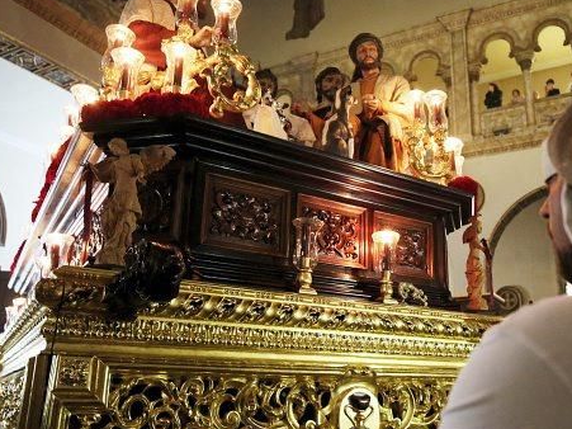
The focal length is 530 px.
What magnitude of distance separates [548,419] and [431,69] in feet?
44.5

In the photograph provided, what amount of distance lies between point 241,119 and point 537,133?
27.2ft

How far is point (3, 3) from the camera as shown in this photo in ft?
28.0

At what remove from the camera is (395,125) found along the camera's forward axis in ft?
9.33

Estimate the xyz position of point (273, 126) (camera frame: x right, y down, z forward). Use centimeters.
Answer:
(-5, -43, 268)

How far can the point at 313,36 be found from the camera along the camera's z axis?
12.6m

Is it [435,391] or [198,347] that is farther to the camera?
[435,391]

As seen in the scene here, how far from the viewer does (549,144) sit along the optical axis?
755 millimetres

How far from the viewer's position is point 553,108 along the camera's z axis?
30.6 ft

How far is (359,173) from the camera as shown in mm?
2015

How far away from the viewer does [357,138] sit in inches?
113

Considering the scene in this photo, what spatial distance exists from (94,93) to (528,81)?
29.1 ft

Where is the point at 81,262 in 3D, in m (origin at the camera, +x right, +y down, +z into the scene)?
(-0.81, 0.20, 2.33)

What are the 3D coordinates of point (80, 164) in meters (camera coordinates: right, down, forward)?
(-0.91, -0.22, 2.60)

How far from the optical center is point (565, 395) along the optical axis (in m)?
0.52

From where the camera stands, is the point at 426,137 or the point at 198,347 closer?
the point at 198,347

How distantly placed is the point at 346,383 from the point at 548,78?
44.6 feet

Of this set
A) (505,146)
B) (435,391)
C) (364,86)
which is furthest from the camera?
(505,146)

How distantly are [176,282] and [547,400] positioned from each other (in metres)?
0.77

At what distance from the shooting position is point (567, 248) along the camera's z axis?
806 millimetres

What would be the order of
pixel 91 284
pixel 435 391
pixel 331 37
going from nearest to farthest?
pixel 91 284 → pixel 435 391 → pixel 331 37

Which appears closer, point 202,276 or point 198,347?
point 198,347

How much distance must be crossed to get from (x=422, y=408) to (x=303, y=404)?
1.37 feet
